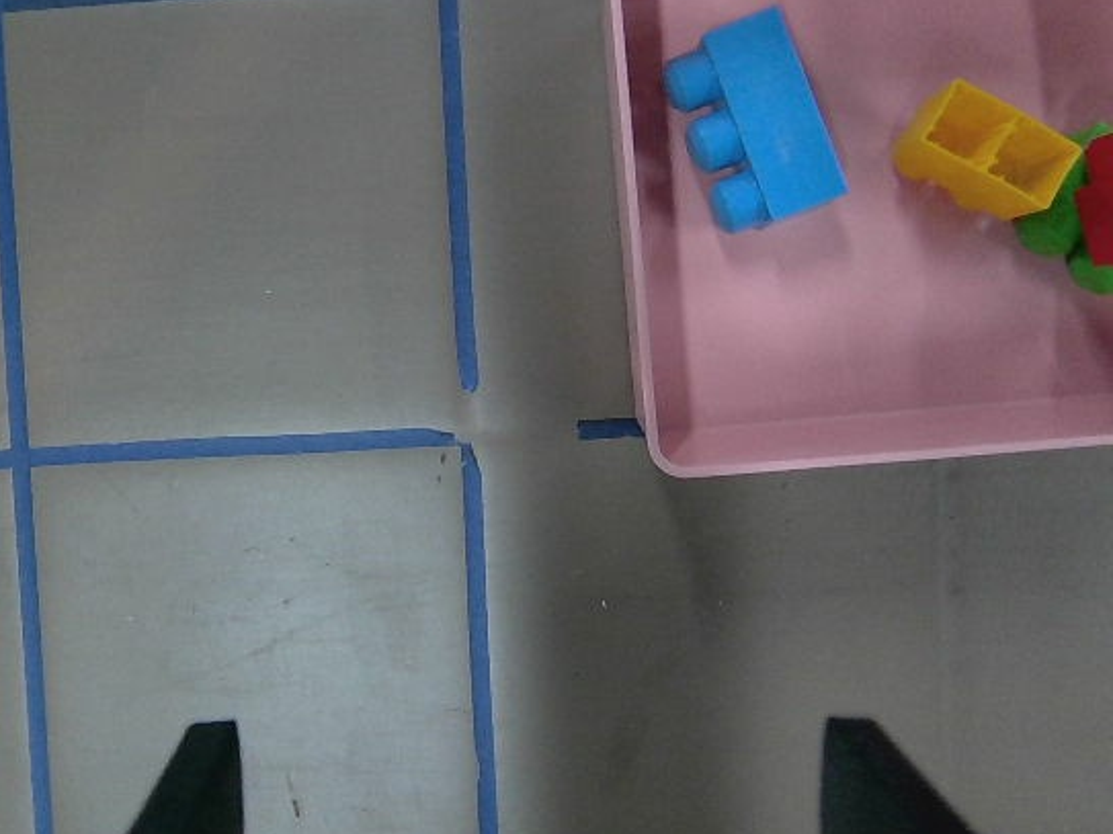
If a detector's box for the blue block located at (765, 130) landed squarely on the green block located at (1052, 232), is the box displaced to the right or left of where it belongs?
right

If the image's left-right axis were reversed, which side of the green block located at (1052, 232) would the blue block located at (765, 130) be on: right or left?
right

